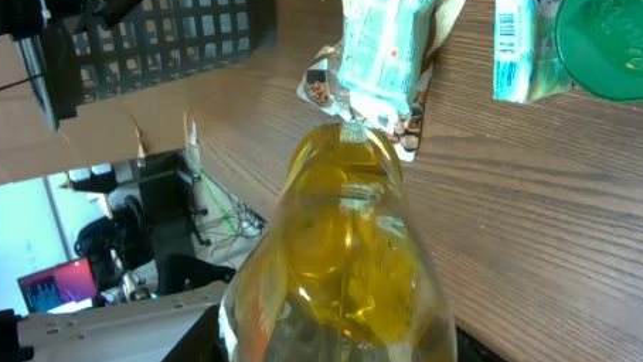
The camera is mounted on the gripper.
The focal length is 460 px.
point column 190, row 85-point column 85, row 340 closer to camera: Point column 85, row 340.
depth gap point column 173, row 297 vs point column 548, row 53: 19.3 centimeters.
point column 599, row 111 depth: 28.7 centimeters.
